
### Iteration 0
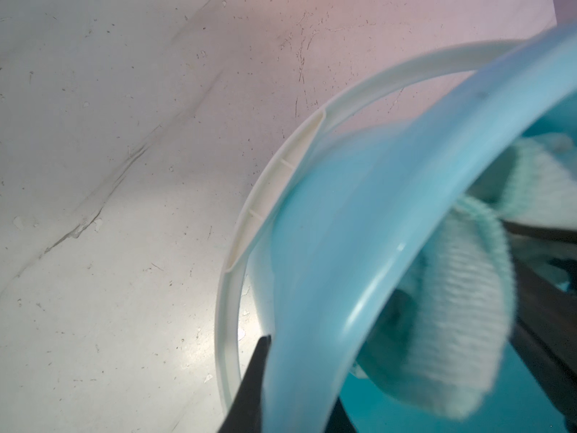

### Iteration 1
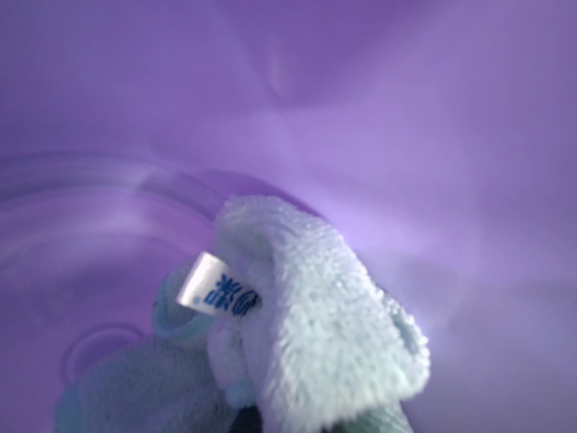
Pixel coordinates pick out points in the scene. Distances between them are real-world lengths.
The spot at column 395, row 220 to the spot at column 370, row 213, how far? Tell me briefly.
roughly 7 millimetres
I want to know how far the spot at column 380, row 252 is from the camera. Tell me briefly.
Close to 72 millimetres.
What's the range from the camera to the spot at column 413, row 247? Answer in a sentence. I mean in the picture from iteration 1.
I'd say 68 millimetres.
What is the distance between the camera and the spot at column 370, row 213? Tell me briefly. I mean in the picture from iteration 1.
Depth: 68 millimetres.
